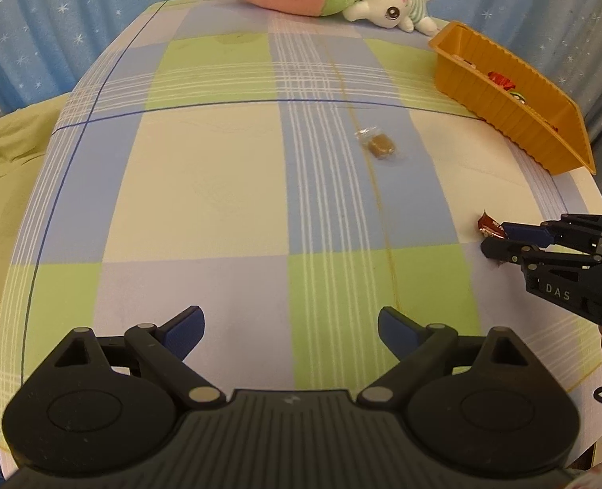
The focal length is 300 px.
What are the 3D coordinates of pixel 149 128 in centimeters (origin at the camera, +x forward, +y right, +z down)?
(25.6, -15.4, -11.7)

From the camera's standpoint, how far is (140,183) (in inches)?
9.00

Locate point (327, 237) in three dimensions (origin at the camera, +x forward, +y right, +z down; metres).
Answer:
(0.223, 0.020, -0.005)

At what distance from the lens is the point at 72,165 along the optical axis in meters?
0.231

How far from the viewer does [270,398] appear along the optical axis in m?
0.060

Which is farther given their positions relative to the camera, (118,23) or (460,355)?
(118,23)

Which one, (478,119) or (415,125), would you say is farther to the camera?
(478,119)

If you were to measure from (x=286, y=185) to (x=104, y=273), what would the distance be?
16.3 centimetres

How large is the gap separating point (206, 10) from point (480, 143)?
0.511 m

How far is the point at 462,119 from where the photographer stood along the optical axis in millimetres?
313

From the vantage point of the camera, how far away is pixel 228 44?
1.102 ft

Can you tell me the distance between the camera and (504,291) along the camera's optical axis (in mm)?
216

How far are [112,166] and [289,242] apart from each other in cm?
18.6

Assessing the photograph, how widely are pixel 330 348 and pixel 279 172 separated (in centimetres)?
14.7

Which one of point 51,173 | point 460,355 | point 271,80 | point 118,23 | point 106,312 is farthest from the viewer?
point 118,23

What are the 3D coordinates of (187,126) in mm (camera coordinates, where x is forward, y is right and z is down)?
(260, -111, -116)

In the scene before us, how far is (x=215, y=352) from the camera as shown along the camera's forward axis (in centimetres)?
18.0

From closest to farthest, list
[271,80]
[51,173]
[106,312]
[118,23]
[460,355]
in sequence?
[460,355], [106,312], [51,173], [271,80], [118,23]

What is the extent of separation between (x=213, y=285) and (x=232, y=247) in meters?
0.031

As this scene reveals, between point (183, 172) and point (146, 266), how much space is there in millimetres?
89

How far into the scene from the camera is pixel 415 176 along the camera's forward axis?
259 millimetres

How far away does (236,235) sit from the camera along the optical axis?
0.712 ft

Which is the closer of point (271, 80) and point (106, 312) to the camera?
point (106, 312)
